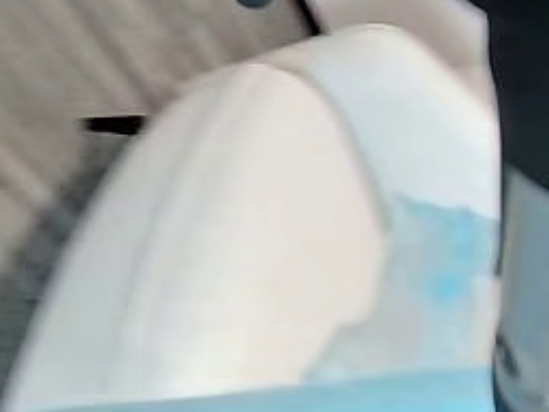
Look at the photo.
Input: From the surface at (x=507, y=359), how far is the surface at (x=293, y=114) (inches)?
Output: around 29.7 inches
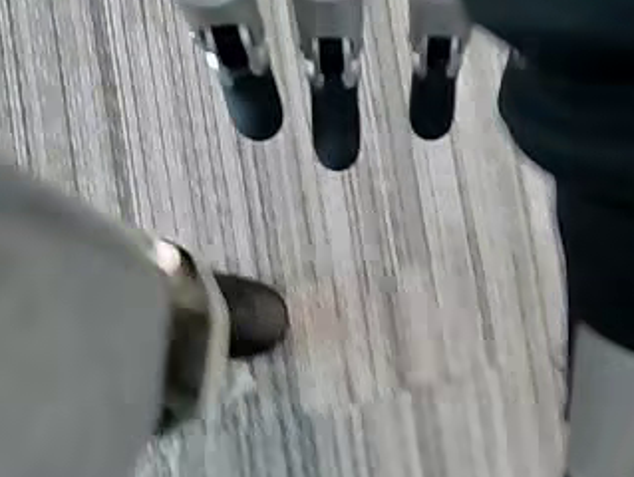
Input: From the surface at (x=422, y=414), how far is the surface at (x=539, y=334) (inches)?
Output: around 5.9 inches
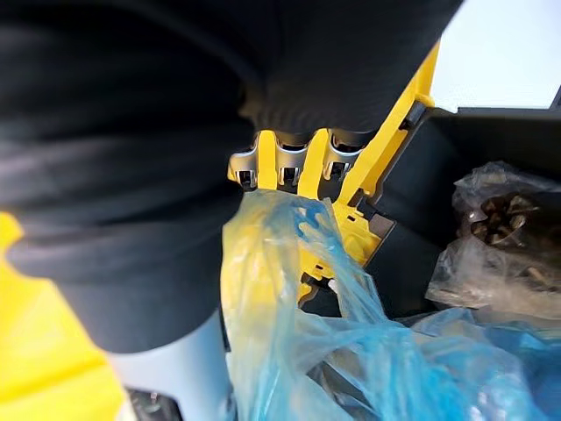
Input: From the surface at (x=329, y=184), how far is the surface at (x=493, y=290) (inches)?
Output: around 11.1 inches
